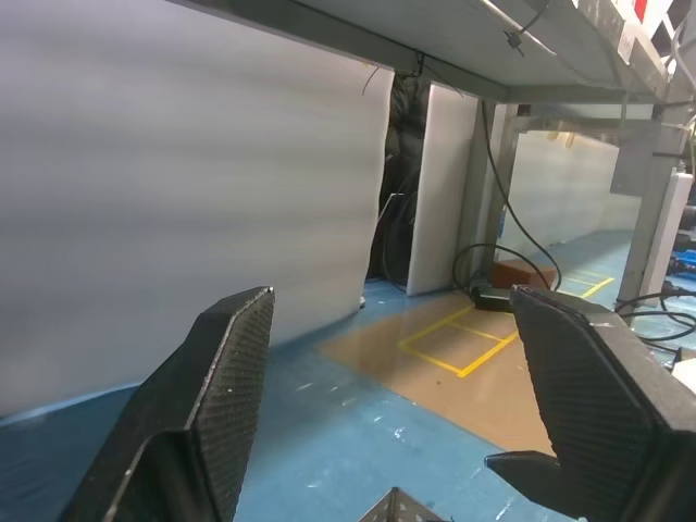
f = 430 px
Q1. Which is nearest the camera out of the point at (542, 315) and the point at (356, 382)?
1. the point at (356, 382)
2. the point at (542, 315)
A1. 2.

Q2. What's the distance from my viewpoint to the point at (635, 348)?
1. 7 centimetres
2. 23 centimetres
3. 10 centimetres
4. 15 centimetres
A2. 1.

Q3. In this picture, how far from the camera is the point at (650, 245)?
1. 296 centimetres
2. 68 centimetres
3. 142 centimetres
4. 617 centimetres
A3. 2.

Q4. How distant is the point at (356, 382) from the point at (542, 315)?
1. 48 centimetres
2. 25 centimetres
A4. 1.

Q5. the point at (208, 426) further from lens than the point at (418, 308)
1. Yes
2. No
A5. 2.

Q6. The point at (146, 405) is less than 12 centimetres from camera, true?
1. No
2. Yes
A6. 2.

